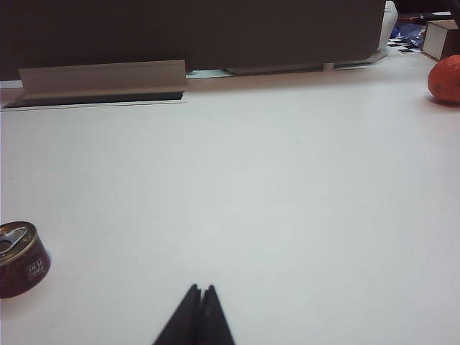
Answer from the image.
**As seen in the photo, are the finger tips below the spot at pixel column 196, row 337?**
No.

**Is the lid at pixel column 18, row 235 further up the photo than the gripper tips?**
Yes.

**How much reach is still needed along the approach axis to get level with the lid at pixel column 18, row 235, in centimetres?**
Looks like 14.5 cm.

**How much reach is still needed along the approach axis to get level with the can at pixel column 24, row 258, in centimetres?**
Looks like 12.5 cm.

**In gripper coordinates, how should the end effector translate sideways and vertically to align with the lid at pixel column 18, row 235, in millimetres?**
It's 179 mm to the left and 112 mm down in the gripper's frame.

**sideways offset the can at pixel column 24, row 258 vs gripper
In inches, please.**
That's 6.5 in to the left.

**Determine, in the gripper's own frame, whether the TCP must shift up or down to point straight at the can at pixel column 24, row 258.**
Move the gripper down.

